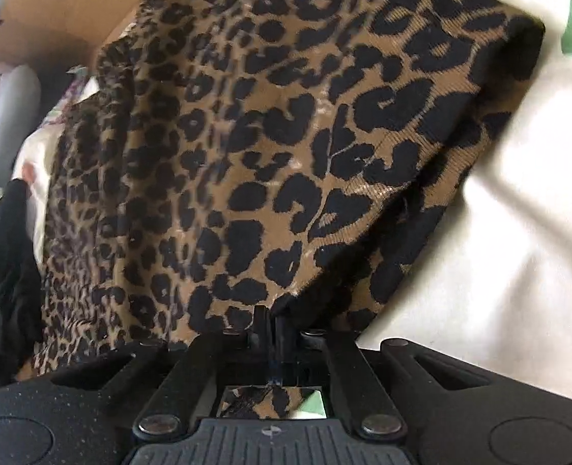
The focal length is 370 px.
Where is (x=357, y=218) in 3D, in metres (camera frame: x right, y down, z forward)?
(0.024, -0.005, 0.125)

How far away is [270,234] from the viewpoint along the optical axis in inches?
6.16

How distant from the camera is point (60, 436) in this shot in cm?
4.8

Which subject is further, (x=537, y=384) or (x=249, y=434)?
(x=537, y=384)

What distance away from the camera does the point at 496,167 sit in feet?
0.31

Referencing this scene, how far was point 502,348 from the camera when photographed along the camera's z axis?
0.09 metres

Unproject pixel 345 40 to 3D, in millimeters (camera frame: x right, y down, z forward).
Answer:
(26, -81, 144)

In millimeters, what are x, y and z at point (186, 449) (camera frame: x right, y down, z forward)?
(-15, 34, 50)

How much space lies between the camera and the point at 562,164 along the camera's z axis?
0.08m

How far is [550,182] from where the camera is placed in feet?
0.27

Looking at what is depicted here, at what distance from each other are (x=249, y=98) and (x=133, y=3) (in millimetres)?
478

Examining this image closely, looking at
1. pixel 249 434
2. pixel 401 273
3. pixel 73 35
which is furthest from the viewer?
pixel 73 35

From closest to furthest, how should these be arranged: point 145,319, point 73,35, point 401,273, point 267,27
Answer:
point 401,273 < point 267,27 < point 145,319 < point 73,35

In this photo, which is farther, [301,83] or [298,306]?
[301,83]

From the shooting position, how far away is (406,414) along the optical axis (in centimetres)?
6.3

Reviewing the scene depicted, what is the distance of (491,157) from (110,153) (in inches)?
10.43

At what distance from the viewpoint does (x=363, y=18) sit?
0.453ft

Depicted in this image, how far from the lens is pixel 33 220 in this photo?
502mm

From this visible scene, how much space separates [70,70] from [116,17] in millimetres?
154

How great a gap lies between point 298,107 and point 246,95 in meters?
0.03

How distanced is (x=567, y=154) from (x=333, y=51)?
10.5 centimetres

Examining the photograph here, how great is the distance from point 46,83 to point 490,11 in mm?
735
